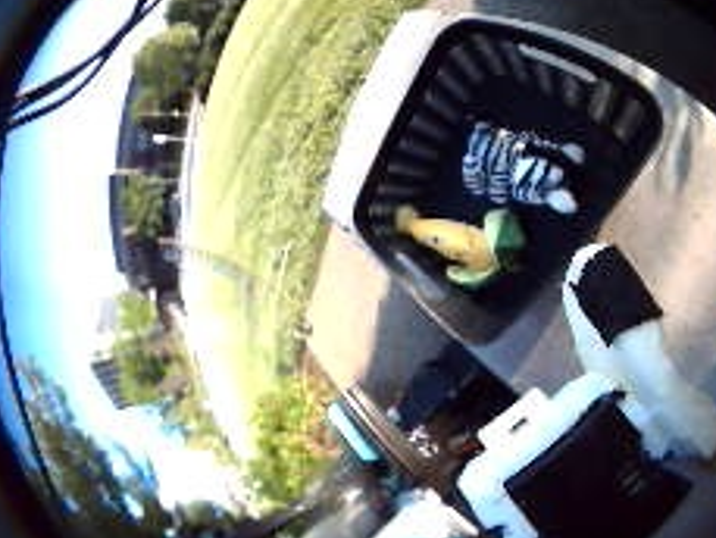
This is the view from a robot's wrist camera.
Input: Determine whether the black slatted container @ (x=408, y=136) or point (x=279, y=148) is closer to the camera.
(a) the black slatted container @ (x=408, y=136)
(b) point (x=279, y=148)
Output: (a)
Input: camera to point (x=536, y=167) longer than camera to point (x=336, y=423)?
(a) Yes
(b) No
Output: (b)
Input: what depth is the black-and-white striped zebra toy @ (x=514, y=164) at
(a) 99 mm
(b) 371 mm
(c) 154 mm
(d) 239 mm
Output: (d)
Input: Is the camera more than 500 mm away from point (x=436, y=279)?
(a) Yes
(b) No
Output: (b)
Input: Compare the depth of point (x=508, y=139) and point (x=348, y=161). Which is farther?
(a) point (x=508, y=139)
(b) point (x=348, y=161)
Output: (b)
Input: How far is point (x=433, y=79) from where the picture was taken?
(a) 268 mm
(b) 836 mm
(c) 474 mm
(d) 1475 mm
Output: (a)
Input: Find the real distance, not the image one, between point (x=433, y=79) and the black-and-white striped zebra toy @ (x=514, y=164).
(a) 170 mm
(b) 80 mm
Output: (a)
